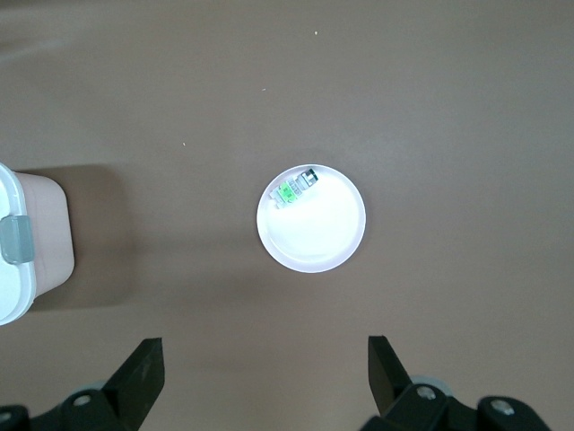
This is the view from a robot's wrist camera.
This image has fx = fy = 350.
At what distance from the camera does the plate at (314, 233) appear in inches? -> The plate at (314, 233) sits about 23.9 inches away.
Am I right that the plate at (314, 233) is wider than 18 inches? Answer yes or no. -> No.
